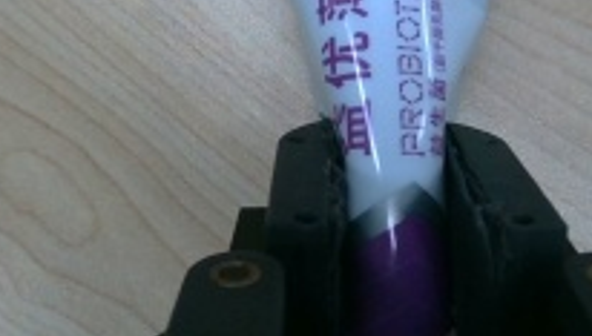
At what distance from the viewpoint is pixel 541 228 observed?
0.230 ft

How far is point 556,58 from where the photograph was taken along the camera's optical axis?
11.5cm

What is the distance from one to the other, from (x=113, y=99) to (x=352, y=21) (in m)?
0.059

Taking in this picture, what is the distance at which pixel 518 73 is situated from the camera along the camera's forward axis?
0.378 feet

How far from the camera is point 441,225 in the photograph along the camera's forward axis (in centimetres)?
8.7

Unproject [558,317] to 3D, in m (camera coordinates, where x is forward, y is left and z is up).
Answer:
(0.068, -0.029, -0.016)

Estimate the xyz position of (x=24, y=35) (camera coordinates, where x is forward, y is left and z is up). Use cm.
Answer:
(12.8, 5.4, 2.7)

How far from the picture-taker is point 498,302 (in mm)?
72

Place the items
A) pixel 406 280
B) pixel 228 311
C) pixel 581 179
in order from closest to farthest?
pixel 228 311 < pixel 406 280 < pixel 581 179

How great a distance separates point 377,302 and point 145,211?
5.6 centimetres

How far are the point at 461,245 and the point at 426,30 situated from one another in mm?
30

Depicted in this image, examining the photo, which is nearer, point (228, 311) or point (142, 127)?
point (228, 311)

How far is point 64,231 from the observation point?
0.123m

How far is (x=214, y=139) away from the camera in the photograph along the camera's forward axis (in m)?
0.121

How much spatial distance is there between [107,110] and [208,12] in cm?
2.7

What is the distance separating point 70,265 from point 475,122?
8.2cm

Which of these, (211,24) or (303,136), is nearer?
(303,136)

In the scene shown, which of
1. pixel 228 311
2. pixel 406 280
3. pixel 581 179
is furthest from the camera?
pixel 581 179

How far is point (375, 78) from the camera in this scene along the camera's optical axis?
0.278 feet

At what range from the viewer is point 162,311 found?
0.120 meters

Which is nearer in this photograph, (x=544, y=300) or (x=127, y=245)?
(x=544, y=300)

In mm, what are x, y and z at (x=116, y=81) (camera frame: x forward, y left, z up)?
(124, 35, 17)

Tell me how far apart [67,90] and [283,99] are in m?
0.043
